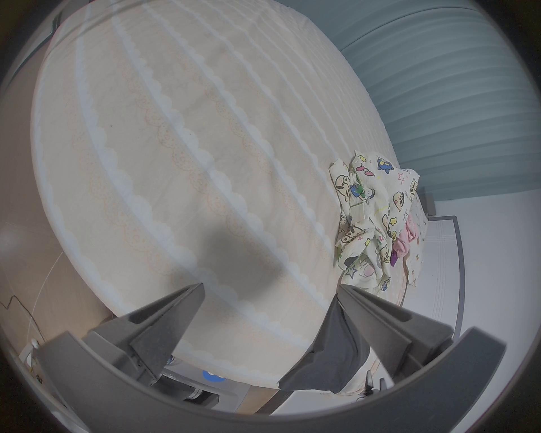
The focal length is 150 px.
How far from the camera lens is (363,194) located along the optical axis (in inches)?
10.14

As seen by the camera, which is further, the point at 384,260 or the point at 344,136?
the point at 344,136

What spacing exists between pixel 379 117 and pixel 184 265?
125.3 centimetres

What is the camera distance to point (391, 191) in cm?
26.4

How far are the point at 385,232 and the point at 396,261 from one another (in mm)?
546

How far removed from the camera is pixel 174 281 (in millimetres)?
111

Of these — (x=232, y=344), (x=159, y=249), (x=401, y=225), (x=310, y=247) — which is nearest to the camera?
(x=159, y=249)

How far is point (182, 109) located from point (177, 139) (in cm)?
3.9

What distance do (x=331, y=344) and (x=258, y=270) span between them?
21.6 cm

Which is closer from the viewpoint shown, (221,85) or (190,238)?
(190,238)

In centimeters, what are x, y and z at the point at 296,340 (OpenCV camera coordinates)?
(4.3, 19.5, 18.5)

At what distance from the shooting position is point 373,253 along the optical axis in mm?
219

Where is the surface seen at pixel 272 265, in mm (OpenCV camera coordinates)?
(4, 59, 173)

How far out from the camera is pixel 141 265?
9.6cm

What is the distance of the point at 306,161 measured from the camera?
0.723ft

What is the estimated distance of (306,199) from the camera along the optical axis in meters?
0.213

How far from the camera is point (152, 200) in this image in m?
0.107

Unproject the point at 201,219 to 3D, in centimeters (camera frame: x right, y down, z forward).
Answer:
(-6.4, 0.3, 13.1)

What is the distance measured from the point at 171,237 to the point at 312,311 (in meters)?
0.226

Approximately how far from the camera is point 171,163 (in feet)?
0.384

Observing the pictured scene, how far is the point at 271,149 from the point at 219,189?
3.54 inches

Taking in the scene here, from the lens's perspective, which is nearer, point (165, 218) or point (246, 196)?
point (165, 218)

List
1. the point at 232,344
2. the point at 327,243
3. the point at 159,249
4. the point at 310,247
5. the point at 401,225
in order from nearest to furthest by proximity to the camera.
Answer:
the point at 159,249 → the point at 232,344 → the point at 310,247 → the point at 327,243 → the point at 401,225
